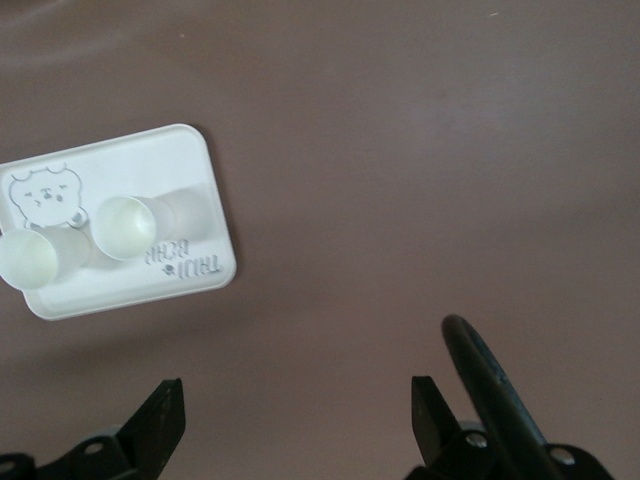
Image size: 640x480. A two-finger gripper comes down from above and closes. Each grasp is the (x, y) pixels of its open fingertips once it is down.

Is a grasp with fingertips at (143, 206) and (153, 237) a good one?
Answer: No

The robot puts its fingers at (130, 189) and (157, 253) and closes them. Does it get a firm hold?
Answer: Yes

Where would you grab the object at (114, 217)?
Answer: [[128, 189], [149, 257]]

